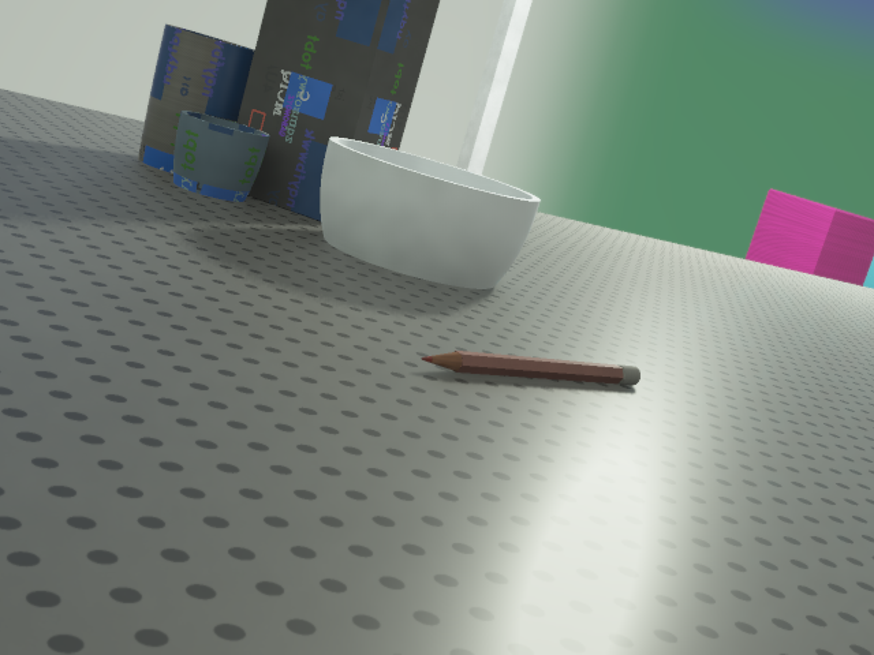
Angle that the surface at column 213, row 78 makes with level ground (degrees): 89
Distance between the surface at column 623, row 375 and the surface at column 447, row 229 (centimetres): 16.3
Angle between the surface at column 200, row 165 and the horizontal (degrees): 82
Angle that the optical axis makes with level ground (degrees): 12
